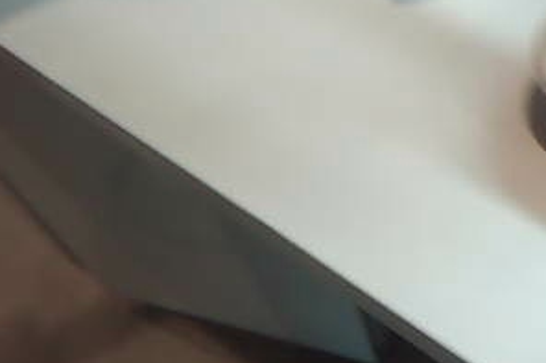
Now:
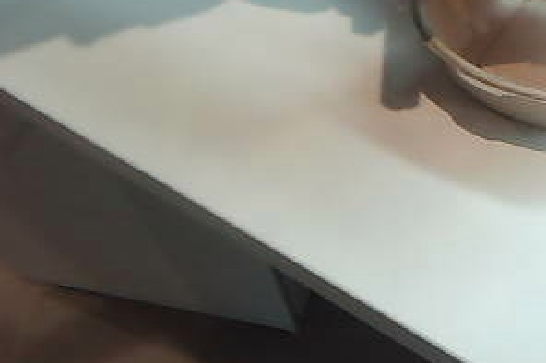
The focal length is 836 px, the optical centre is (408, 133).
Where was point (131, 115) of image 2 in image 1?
[238, 145]
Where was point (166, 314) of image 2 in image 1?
[250, 339]
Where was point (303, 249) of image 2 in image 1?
[402, 298]
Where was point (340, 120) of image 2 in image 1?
[447, 164]
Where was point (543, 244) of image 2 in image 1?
out of view
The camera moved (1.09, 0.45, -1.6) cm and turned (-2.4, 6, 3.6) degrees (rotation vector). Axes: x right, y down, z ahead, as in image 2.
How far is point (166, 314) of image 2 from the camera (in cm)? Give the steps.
Match in image 1: (250, 339)
Lens distortion: small
With the camera's turn undone = (250, 339) rotated by (2.4, -6, -3.6) degrees = (172, 319)
Disparity in x = 172 - 166 = 6 px, too small to triangulate
Estimated depth ≈ 114.2 cm
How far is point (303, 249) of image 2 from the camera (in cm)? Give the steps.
Match in image 1: (402, 298)
Lens distortion: small
With the camera's turn undone = (402, 298) rotated by (2.4, -6, -3.6) degrees = (324, 266)
Disparity in x = 324 - 303 = 21 px
Pixels from centre = 324 - 408 = -84 px
Depth = (focal length * move right - pixels from centre * move ahead) / disparity = (836 * 1.09 - (-84) * (-1.6)) / 21 = (911.24 - 134.4) / 21 = 776.84 / 21 = 37.0 cm
